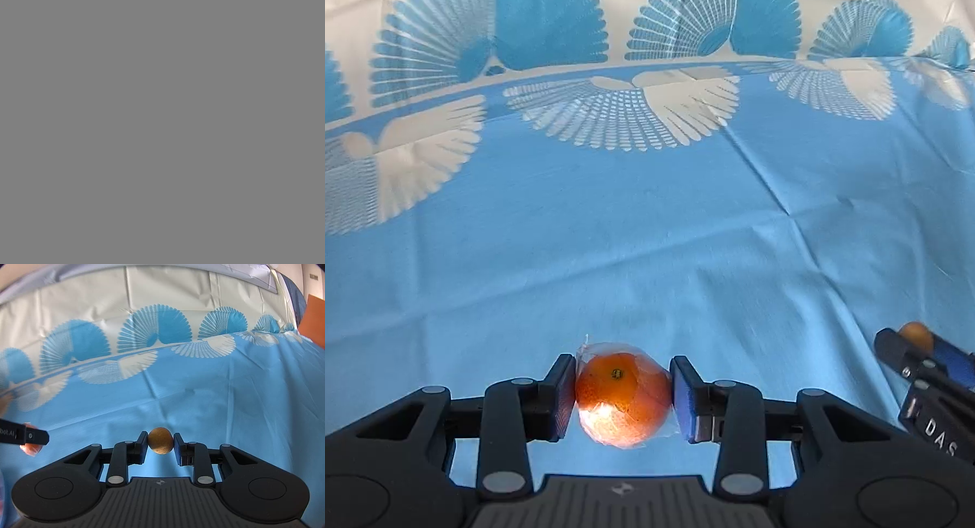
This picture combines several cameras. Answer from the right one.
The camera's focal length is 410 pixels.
Query: Is the blue tablecloth at (583, 240) farther from the camera than the spot at (463, 81), or is it the other way around?
Result: The spot at (463, 81)
Query: How far away does the spot at (853, 269) sit from the point where this was shot? In cm, please. No need to be exact. Don't use digits.
Result: Thirty-two centimetres
Query: Estimate, in the real 3D scene, the distance from the blue tablecloth at (583, 240) to the spot at (534, 418). In cm, please. No need to be exact. Don't use digits.
Result: Twenty-three centimetres
